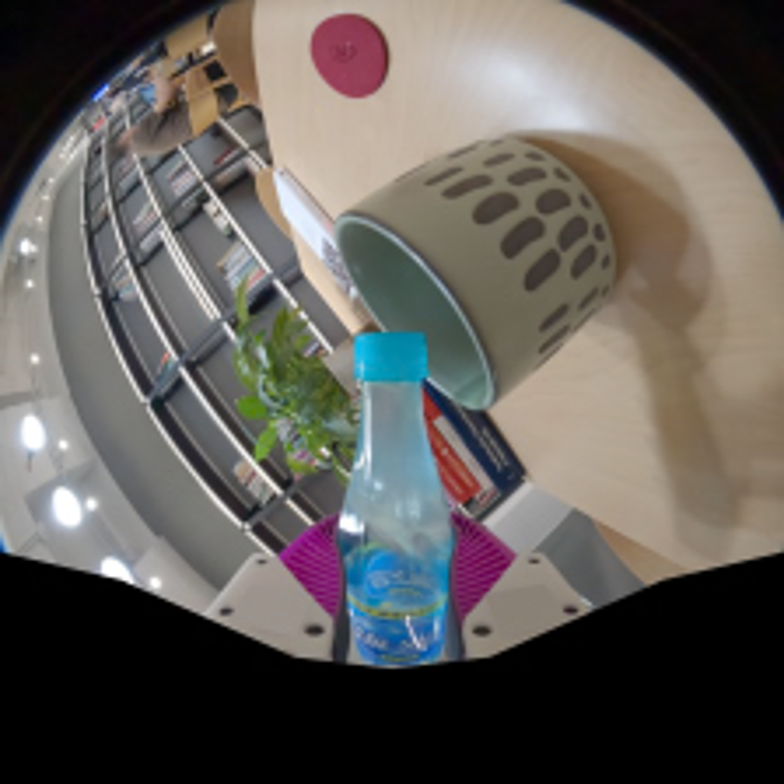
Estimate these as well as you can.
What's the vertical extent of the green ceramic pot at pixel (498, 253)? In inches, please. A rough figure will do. 4 inches.
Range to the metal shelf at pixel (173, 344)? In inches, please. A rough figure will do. 64 inches.
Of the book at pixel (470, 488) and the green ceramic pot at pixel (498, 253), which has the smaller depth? The green ceramic pot.
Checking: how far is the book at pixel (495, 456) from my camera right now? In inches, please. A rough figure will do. 17 inches.
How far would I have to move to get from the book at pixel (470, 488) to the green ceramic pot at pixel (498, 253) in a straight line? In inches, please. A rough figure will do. 17 inches.
